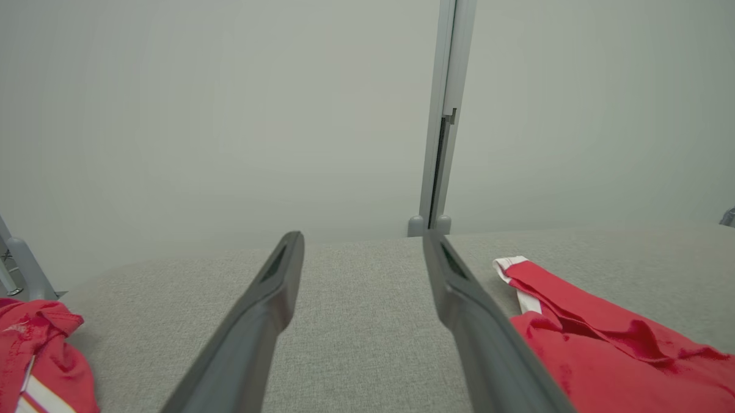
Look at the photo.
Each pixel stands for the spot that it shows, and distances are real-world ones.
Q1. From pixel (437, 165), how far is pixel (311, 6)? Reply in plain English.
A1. The straight-line distance between pixel (437, 165) and pixel (311, 6) is 42.7 centimetres.

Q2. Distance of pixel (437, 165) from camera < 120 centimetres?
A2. Yes.

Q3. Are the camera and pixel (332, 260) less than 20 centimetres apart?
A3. No.

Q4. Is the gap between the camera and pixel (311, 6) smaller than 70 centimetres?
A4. Yes.

